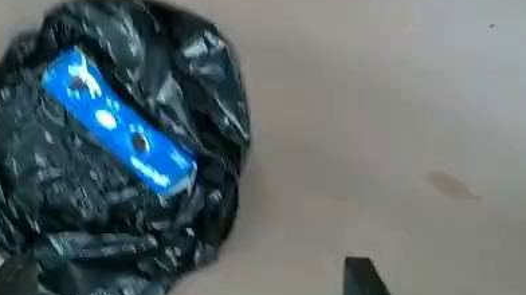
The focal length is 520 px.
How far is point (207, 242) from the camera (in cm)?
59.7
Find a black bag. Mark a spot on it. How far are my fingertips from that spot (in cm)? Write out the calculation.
Where the fingertips would meet: at (193, 264), depth ≈ 15.6 cm
Black bag: at (103, 157), depth ≈ 60.7 cm
Ahead = object depth − fingertip depth = 60.7 − 15.6 = 45.1 cm
Right of the fingertips ≈ -12.8 cm
Down from the fingertips ≈ 2.1 cm
Total distance = √(ahead² + right² + down²) = √(45.1² + (-12.8)² + 2.1²) = 46.9 cm
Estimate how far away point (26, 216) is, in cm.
62.6
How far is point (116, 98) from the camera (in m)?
0.530
